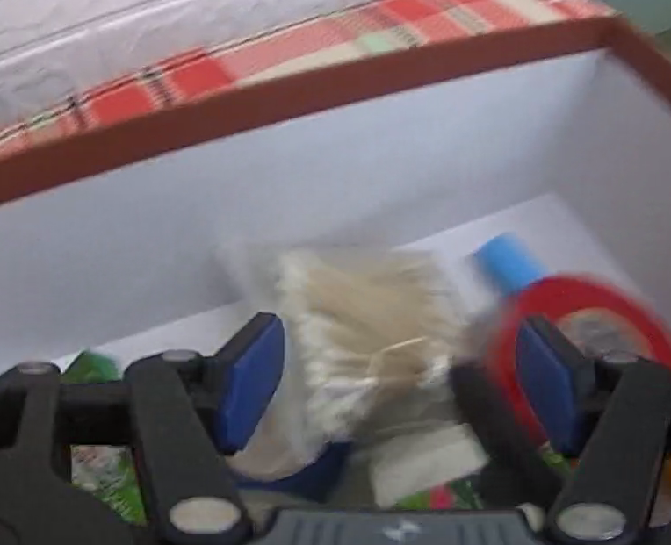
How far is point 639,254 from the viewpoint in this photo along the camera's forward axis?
0.755 feet

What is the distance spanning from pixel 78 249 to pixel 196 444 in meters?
0.121

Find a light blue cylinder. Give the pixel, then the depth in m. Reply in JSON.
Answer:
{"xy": [505, 265], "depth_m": 0.242}

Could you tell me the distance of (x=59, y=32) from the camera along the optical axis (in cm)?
32.7

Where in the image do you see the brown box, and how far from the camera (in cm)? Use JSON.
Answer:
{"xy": [241, 129], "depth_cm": 17.8}

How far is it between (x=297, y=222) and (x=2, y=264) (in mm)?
96

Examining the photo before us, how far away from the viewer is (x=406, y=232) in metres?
0.255

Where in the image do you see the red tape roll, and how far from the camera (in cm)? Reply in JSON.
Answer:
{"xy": [628, 313], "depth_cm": 20.7}

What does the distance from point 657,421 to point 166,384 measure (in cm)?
6.9

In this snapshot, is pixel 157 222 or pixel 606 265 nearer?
pixel 157 222

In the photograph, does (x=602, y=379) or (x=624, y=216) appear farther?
(x=624, y=216)

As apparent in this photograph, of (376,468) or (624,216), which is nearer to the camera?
(376,468)

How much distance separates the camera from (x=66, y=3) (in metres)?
0.318

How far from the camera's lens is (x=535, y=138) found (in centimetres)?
24.4

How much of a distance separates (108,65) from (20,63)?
0.056 metres

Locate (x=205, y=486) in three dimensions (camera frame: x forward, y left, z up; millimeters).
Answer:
(72, 15, -25)

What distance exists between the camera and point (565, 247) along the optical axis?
0.261 meters

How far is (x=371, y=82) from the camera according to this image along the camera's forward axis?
0.188m

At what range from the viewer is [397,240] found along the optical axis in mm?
257

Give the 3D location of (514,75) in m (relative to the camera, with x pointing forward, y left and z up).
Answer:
(0.214, -0.062, 0.068)
